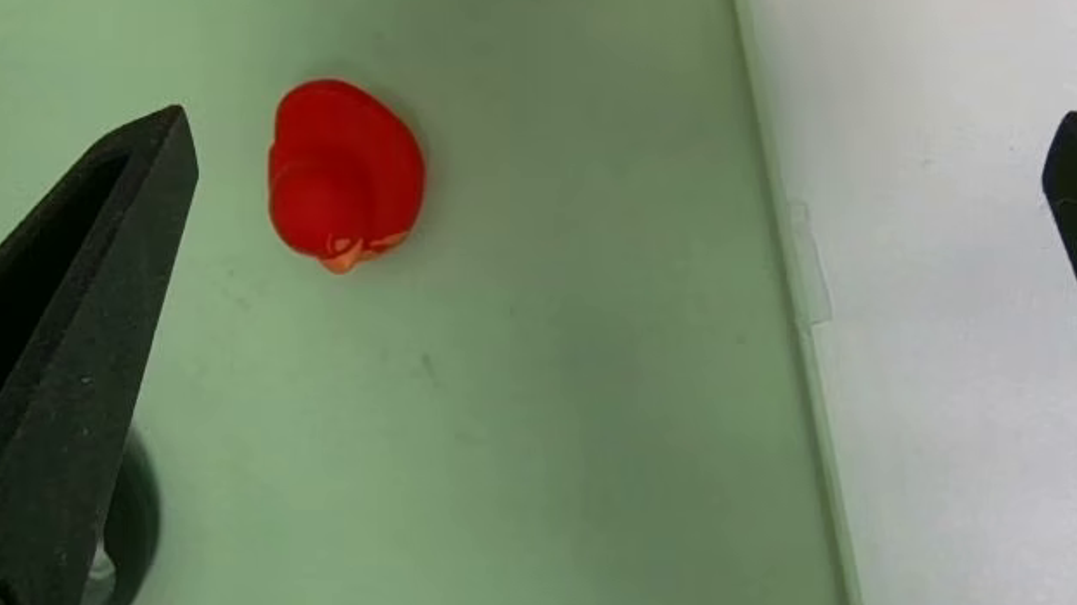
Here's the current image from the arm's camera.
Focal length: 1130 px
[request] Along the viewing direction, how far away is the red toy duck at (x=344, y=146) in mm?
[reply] 304
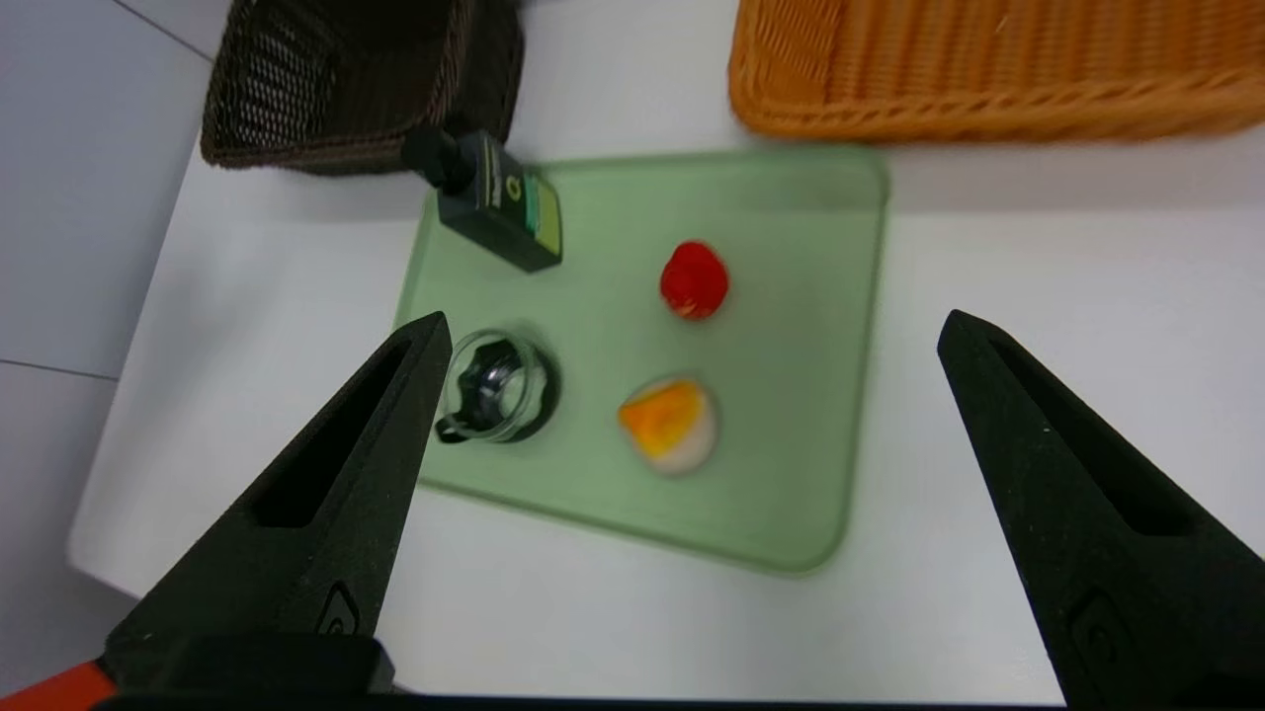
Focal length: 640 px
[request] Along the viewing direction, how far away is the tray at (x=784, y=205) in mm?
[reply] 430
